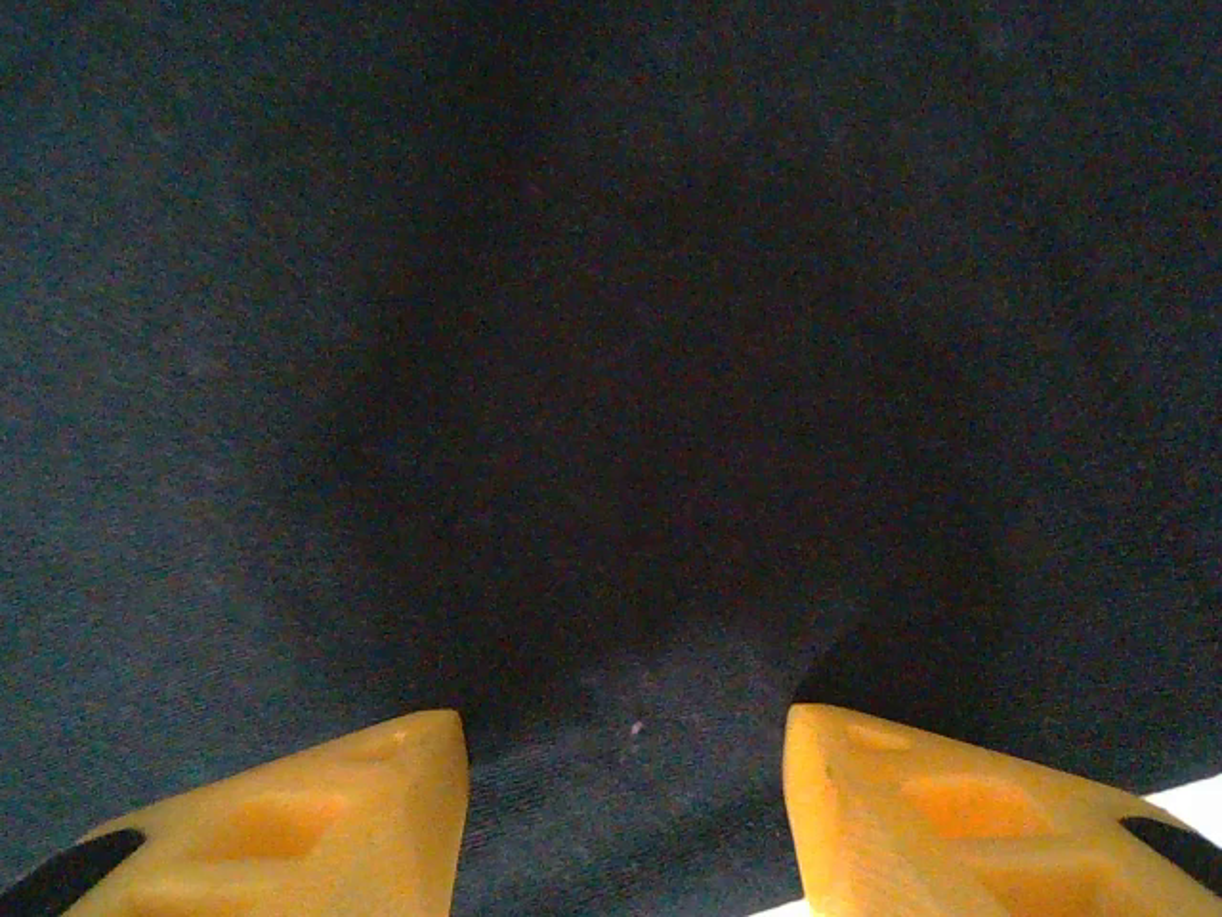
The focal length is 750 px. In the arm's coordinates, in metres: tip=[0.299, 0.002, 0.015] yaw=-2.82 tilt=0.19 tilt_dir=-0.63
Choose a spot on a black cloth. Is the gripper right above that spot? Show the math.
Black cloth: pixel (613, 381)
Going straight down, the gripper lands at: (628, 729)
Error right in the picture ≈ -0.002 m
Error up in the picture ≈ 0.045 m
Picture right, in the arm's axes = (cos(yaw), sin(yaw)) = (cos(-2.82), sin(-2.82)) = (-0.949, -0.316)
Picture up, in the arm's axes = (-sin(yaw), cos(yaw)) = (0.316, -0.949)
Move = error right * picture right + error up * picture up = -0.002 * (-0.949, -0.316) + 0.045 * (0.316, -0.949) = (0.016, -0.042) m
Goal = tip + move = (0.299, 0.002) + (0.016, -0.042) = (0.315, -0.040) m
Distance to move = sqrt(0.016^2 + (-0.042)^2) = 0.045 m
Lined up (within 0.02 m)? 0.045 >= 0.02, so no
